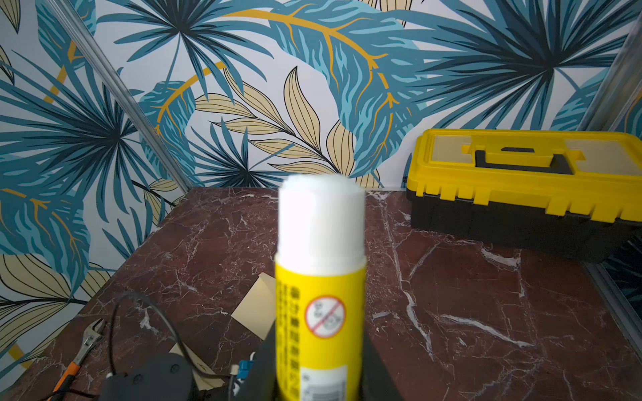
Tell which is farther away: the point at (152, 206) or the glue stick at (320, 295).
The point at (152, 206).
Checking: how far is the point at (312, 30) from the glue stick at (320, 295)?
About 585 mm.
What distance separates the point at (441, 26) from the camera?
About 446 mm.
